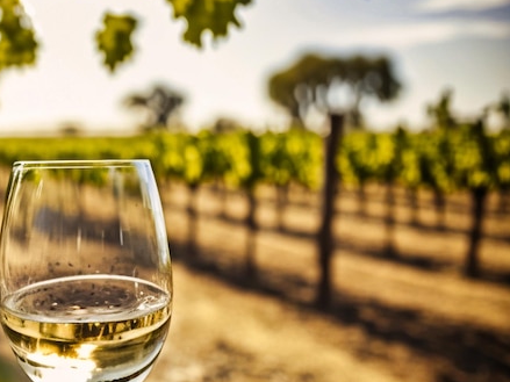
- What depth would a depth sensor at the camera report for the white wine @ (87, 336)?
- 38.8 cm.
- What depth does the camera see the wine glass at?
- 42.4 cm.
